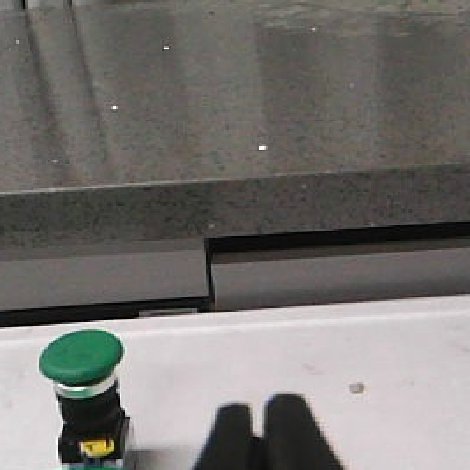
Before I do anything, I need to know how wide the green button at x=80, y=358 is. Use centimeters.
Somewhere near 3.8 centimeters.
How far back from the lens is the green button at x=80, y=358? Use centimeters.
The camera is 39.7 centimeters from the green button at x=80, y=358.
